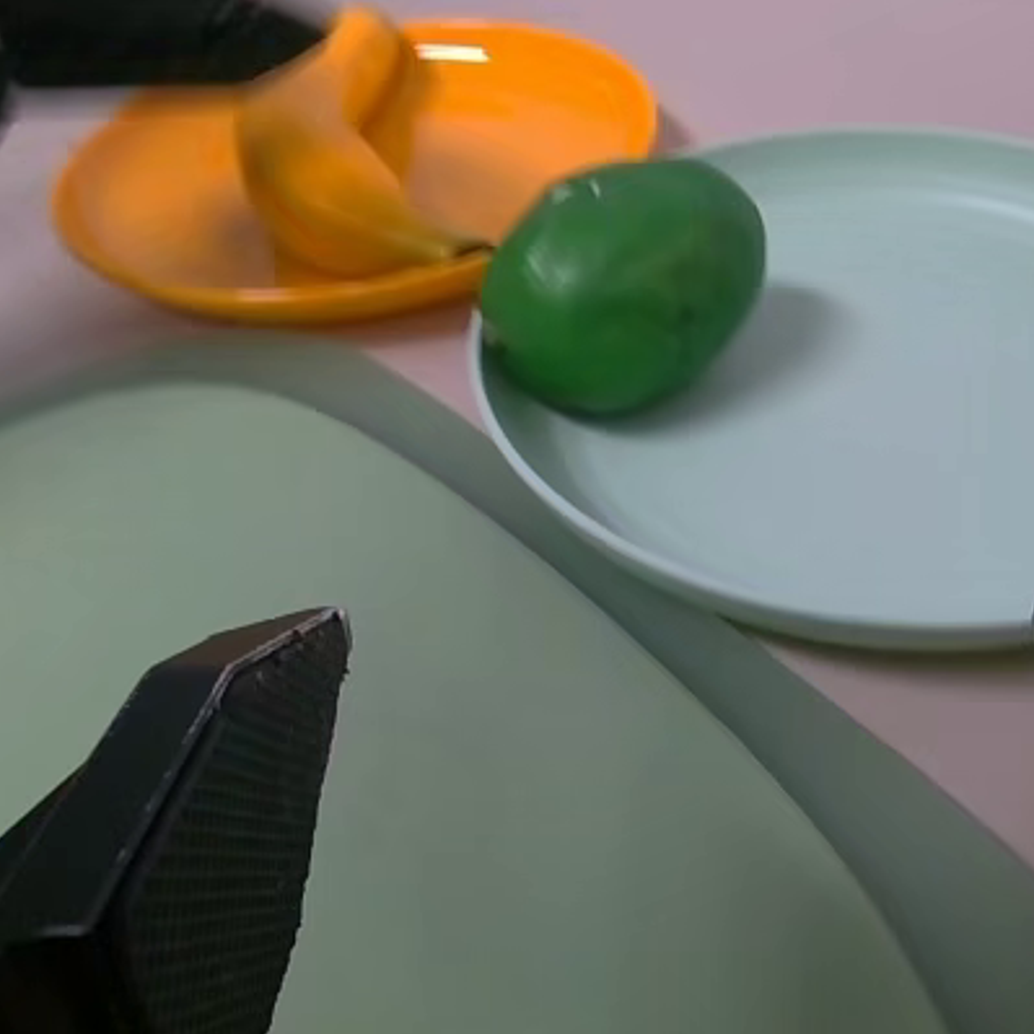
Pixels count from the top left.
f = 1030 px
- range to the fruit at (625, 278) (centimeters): 23.3
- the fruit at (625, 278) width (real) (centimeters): 6.8
